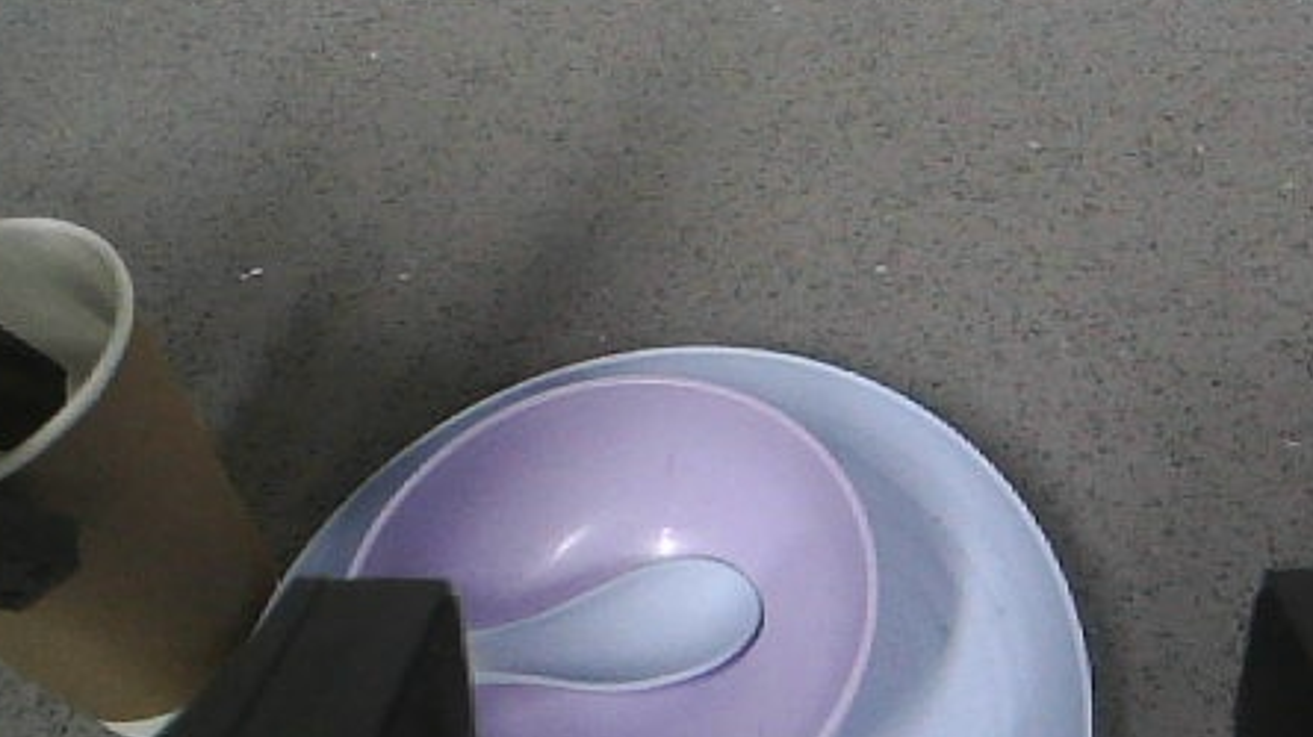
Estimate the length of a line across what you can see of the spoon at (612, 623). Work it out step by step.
Actual size ≈ 2.9 cm
Endpoints: (603, 584), (628, 687)
Size in the image = √((628 − 603)² + (687 − 584)²) = 106 px
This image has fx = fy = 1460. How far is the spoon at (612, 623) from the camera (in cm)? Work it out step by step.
Depth = focal length × actual size / size in the image = 1460 × 2.9 / 106 = 39.9 cm
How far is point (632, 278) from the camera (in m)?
0.507
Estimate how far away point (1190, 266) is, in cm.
49.4
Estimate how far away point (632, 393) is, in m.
0.400
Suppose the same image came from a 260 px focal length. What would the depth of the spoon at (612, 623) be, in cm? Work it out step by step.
Depth = focal length × actual size / size in the image = 260 × 2.9 / 106 = 7.1 cm
